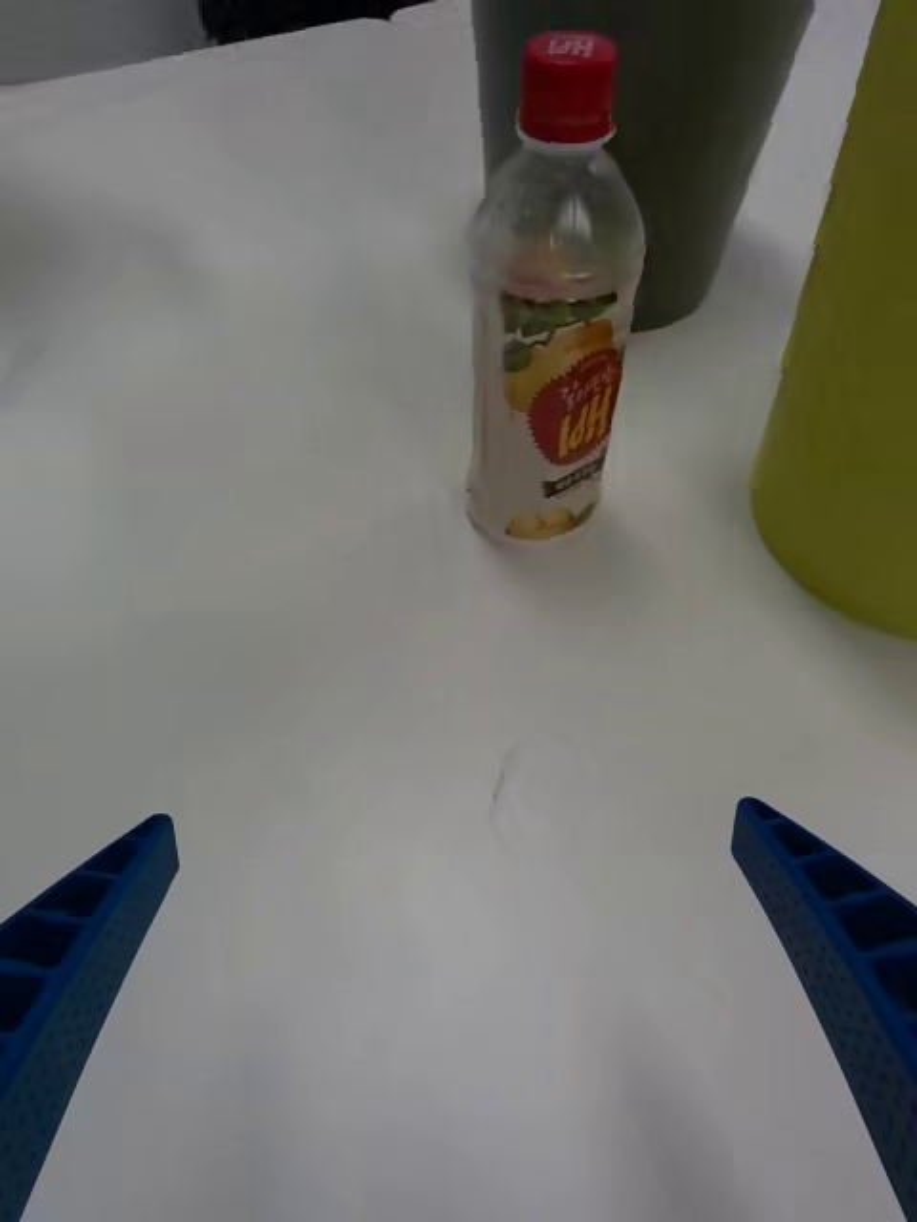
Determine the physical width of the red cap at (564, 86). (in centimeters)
Maybe 3.0 cm.
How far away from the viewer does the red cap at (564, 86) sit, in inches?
Estimated at 9.0 in.
